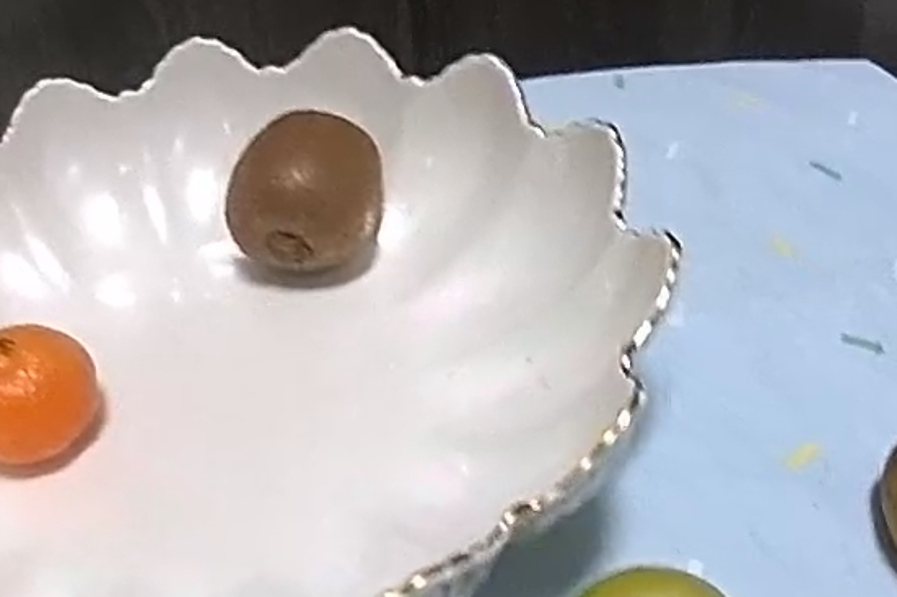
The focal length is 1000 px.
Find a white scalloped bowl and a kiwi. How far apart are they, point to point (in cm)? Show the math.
White scalloped bowl: at (463, 456), depth ≈ 29.1 cm
Kiwi: at (303, 196), depth ≈ 33.0 cm
Offset across the image ≈ 10.2 cm
Depth offset = 33.0 - 29.1 = 3.9 cm
Distance = sqrt(offset across the image^2 + depth offset^2) = sqrt(10.2^2 + 3.9^2) = 10.9 cm
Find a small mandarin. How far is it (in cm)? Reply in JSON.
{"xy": [26, 394], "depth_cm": 28.2}
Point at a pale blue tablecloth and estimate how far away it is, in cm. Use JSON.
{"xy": [870, 244], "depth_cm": 36.6}
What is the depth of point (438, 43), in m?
0.73
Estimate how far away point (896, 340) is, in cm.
32.6
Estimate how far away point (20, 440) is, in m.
0.28
